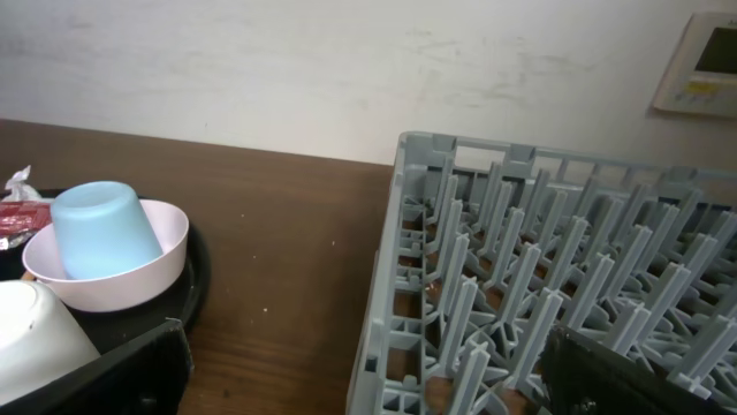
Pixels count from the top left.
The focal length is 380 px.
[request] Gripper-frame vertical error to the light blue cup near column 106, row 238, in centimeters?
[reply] down 6.8
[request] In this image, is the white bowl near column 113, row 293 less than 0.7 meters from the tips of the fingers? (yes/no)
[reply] Yes
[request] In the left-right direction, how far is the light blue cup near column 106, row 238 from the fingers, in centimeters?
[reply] left 19.8
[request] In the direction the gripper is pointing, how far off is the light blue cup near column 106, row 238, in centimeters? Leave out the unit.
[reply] 17.3
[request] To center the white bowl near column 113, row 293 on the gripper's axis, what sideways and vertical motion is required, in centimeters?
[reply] left 19.1 / down 10.5
